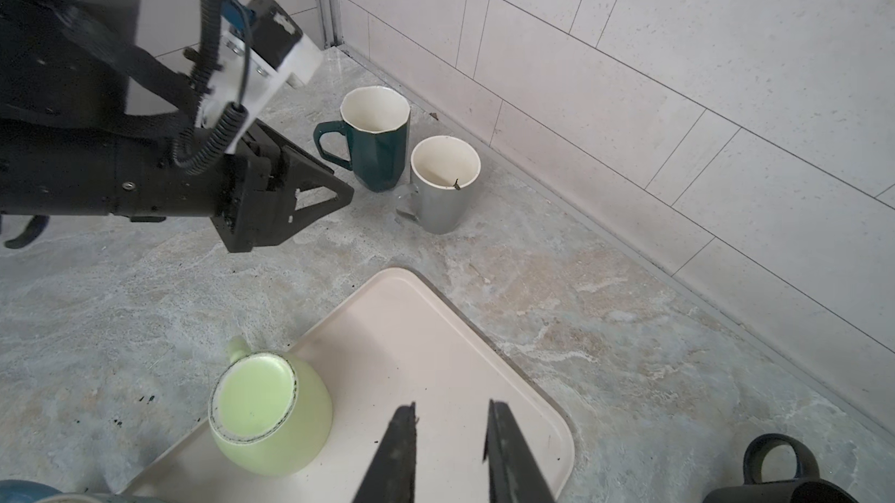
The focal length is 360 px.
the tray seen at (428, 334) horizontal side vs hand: left
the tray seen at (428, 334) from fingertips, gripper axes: left: 2.2 cm, down: 20.3 cm, forward: 24.5 cm
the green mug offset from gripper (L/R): left: 12.1 cm
